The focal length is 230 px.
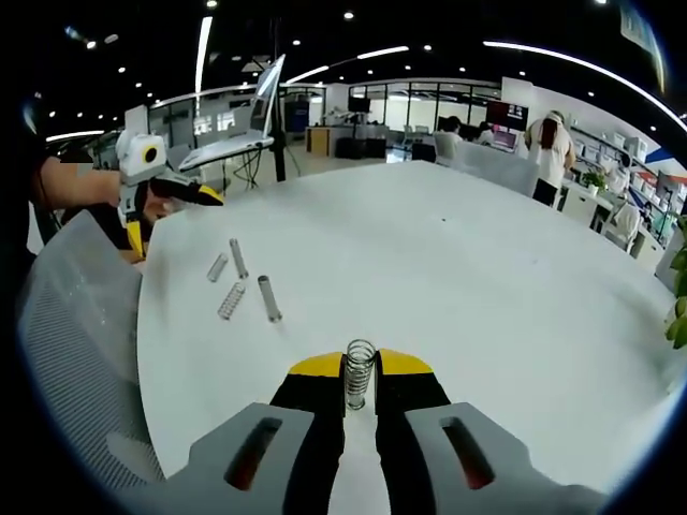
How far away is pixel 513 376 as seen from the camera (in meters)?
0.166

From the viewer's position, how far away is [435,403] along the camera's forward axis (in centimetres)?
6.0

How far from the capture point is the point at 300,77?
172.06 inches

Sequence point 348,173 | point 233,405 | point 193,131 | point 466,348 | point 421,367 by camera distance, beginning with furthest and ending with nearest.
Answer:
point 193,131 > point 348,173 > point 466,348 > point 233,405 > point 421,367

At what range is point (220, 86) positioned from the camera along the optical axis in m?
3.666

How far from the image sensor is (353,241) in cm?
38.3

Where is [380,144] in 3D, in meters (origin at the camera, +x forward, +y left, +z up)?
(4.793, -0.638, 2.493)

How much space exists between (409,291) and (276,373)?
0.186 meters

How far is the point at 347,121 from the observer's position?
15.366 ft

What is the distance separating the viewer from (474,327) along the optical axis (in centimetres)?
22.7

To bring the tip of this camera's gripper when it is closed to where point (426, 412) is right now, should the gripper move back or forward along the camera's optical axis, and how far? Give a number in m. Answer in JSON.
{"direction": "back", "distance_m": 0.071}

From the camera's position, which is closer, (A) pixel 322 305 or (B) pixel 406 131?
(A) pixel 322 305

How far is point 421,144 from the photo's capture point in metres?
4.025

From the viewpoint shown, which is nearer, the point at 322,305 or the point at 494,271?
the point at 322,305

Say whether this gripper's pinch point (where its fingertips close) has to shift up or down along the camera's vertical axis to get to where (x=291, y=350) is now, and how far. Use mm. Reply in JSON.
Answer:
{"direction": "down", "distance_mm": 35}

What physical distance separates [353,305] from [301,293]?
0.068 metres

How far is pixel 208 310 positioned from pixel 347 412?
204mm

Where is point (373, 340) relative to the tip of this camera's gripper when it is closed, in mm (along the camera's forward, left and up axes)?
(95, -17, -28)

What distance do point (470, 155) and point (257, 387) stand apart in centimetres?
116.3

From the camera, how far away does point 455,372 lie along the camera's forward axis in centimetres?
18.2

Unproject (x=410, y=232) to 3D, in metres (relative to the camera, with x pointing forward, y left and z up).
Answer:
(0.417, -0.108, 0.038)

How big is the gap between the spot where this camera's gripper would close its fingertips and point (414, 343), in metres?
0.112

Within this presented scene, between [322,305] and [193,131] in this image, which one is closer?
[322,305]

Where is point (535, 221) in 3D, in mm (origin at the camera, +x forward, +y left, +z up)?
(518, -548, 94)

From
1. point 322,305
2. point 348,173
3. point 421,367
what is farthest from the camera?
point 348,173

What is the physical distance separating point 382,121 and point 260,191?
5535 millimetres

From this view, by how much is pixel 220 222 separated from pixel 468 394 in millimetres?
532
